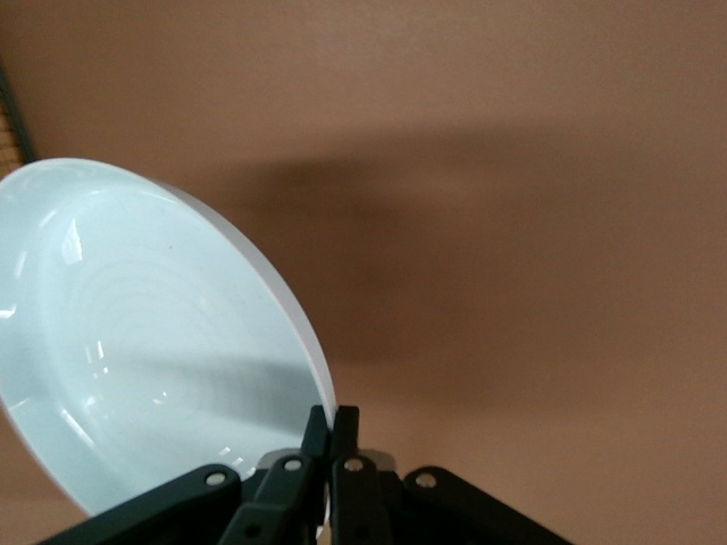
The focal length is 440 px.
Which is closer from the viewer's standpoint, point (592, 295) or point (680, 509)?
point (592, 295)

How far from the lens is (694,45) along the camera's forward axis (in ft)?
1.019

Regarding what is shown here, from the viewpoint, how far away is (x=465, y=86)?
0.334 meters

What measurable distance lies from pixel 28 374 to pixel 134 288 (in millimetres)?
79

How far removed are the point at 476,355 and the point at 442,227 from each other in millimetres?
139

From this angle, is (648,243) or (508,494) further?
(508,494)

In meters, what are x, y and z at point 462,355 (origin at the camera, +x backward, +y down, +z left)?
(-0.435, 0.081, -0.095)

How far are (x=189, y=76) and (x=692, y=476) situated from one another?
2.093 feet

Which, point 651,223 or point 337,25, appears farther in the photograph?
point 651,223

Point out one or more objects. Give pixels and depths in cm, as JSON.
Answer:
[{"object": "plate", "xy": [149, 342], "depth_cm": 20.5}]

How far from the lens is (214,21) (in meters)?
0.329

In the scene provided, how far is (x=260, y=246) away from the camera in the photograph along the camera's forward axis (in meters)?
0.404

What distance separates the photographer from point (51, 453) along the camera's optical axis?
0.724 ft

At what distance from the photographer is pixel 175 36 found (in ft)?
1.101

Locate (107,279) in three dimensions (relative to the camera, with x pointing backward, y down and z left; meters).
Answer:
(-0.197, 0.003, 0.117)

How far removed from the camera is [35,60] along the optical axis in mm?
351

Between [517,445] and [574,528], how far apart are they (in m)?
0.155

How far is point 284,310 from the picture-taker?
154 millimetres
